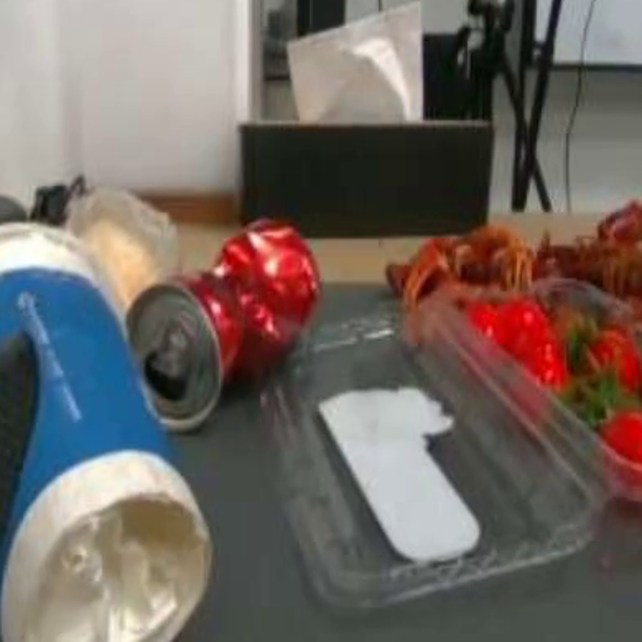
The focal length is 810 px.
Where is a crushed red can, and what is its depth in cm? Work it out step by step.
Pixel: (209, 328)
Opposite edges: (197, 273), (260, 375)
Apparent size = sqrt((260 - 197)^2 + (375 - 273)^2) = 120 px
Physical size: about 5.8 cm
Distance from the camera = focal length * physical size / apparent size = 810 * 5.8 / 120 = 39.1 cm
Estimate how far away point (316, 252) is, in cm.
67.5
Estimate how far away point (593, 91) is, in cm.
274.7
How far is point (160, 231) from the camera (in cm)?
49.3
